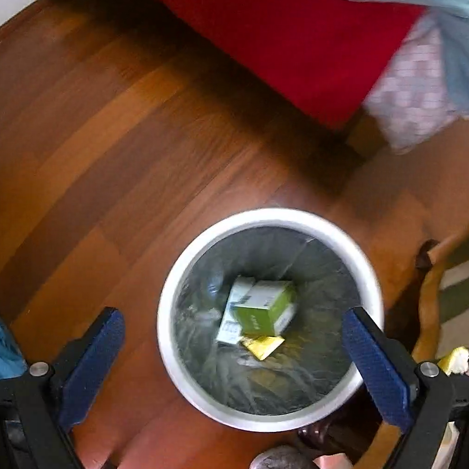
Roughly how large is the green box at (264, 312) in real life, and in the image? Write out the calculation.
Actual size: about 9.4 cm
Opposite edges: (263, 281), (265, 335)
Size in the image = sqrt((265 - 263)^2 + (335 - 281)^2) = 54 px
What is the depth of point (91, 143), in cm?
62.2
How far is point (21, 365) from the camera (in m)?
0.395
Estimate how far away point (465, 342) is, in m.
0.278
